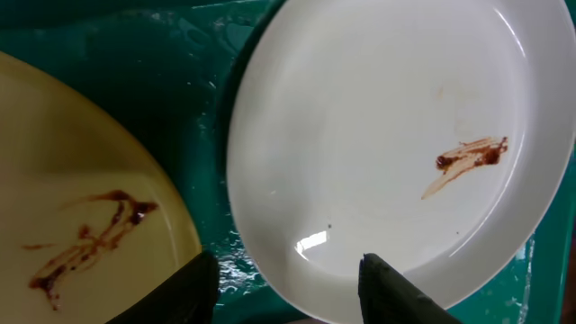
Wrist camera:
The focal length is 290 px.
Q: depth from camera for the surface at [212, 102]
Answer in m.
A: around 0.122 meters
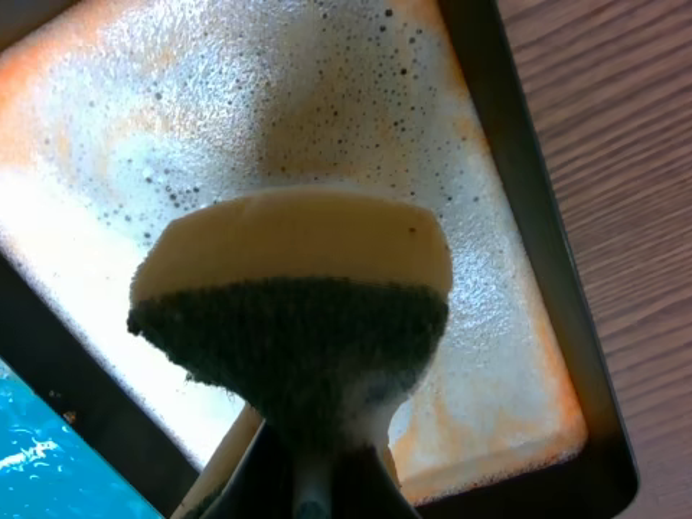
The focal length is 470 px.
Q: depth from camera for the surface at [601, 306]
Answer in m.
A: around 0.206 meters
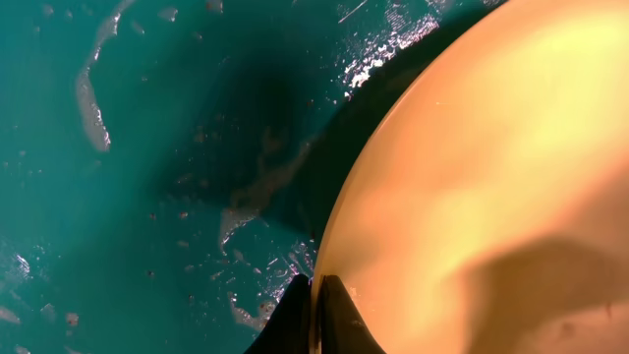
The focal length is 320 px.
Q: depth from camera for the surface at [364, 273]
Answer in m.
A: around 0.106 meters
